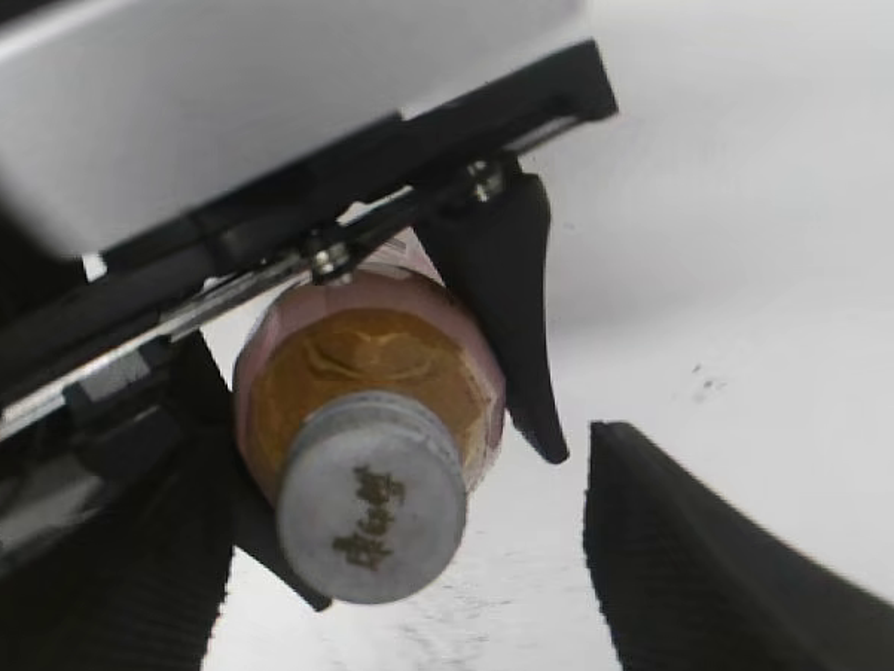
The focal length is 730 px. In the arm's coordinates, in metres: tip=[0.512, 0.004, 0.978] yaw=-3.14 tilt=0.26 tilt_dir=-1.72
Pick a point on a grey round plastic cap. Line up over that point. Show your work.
Grey round plastic cap: at (369, 515)
Where the gripper would land: (414, 483)
Offset right in the image ≈ -0.007 m
Offset up in the image ≈ 0.003 m
Image right, in the arm's axes = (cos(yaw), sin(yaw)) = (cos(-3.14), sin(-3.14)) = (-1.000, -0.002)
Image up, in the arm's axes = (-sin(yaw), cos(yaw)) = (0.002, -1.000)
Move = offset right × image right + offset up × image up = -0.007 × (-1.000, -0.002) + 0.003 × (0.002, -1.000) = (0.007, -0.003) m
Target = tip + move = (0.512, 0.004) + (0.007, -0.003) = (0.519, 0.001) m
Distance to move = √(0.007² + (-0.003)²) = 0.008 m
Already lined up (within 0.02 m)? 0.008 < 0.02, so yes
